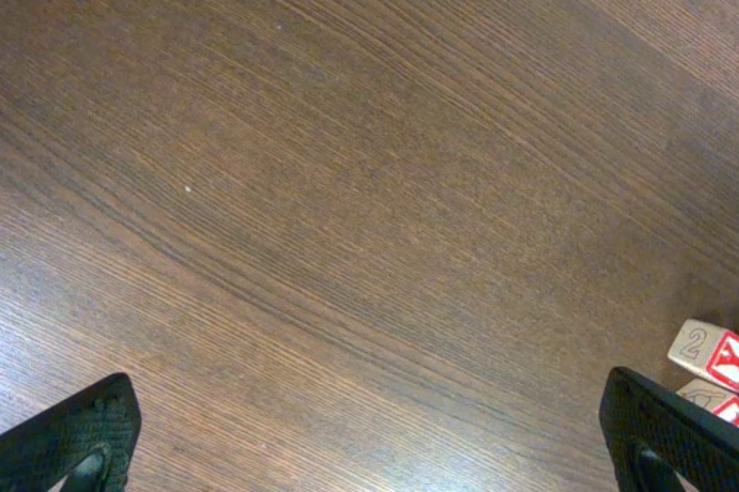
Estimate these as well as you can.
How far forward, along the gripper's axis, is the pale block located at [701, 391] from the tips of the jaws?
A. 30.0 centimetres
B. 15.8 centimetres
B. 15.8 centimetres
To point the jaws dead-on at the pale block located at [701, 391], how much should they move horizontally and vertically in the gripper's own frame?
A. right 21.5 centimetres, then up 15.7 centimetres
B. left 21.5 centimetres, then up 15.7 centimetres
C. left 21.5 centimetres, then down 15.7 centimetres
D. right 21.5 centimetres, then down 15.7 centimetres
D. right 21.5 centimetres, then down 15.7 centimetres
